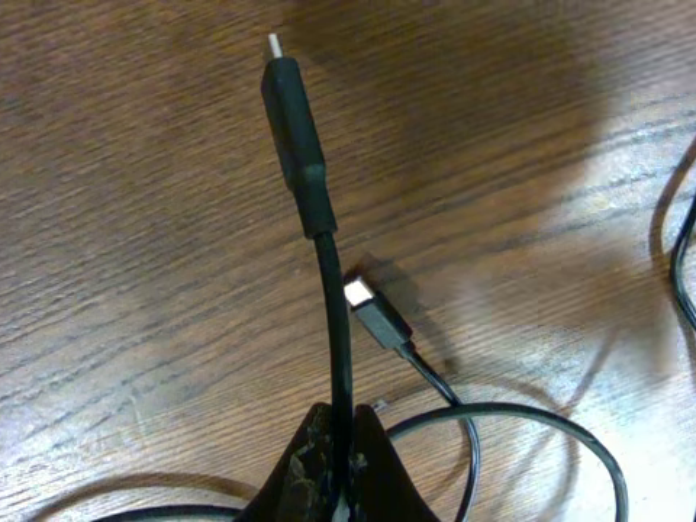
Query: depth from camera for the spot at pixel (x=273, y=189)
A rough figure will do.
Result: 12cm.
Query: Work out how far the spot at pixel (x=602, y=170) is from the camera's viewpoint. A rough figure will do.
Result: 14cm.
Query: Pick the nearer of the spot at pixel (x=68, y=145) and the spot at pixel (x=492, y=453).
Result: The spot at pixel (x=68, y=145).
Query: distance camera the spot at pixel (x=287, y=471)
A rough figure will do.
Result: 7cm.
Query: Does the camera see the spot at pixel (x=141, y=148) from a shorter distance than the spot at pixel (x=631, y=200)? Write 1 for yes and 0 for no.
Result: 1
Query: If you measured straight from the spot at pixel (x=287, y=471) to the spot at pixel (x=602, y=170) with a ruler, what would you get? A rough figure will do.
Result: 12cm.
